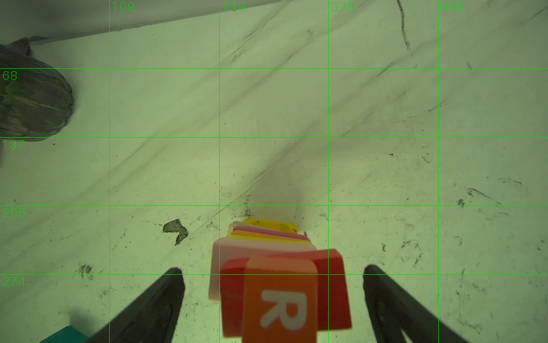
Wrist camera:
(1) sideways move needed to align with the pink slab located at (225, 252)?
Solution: 1.0 inches left
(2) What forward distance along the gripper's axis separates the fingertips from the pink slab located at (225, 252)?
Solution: 0.6 inches
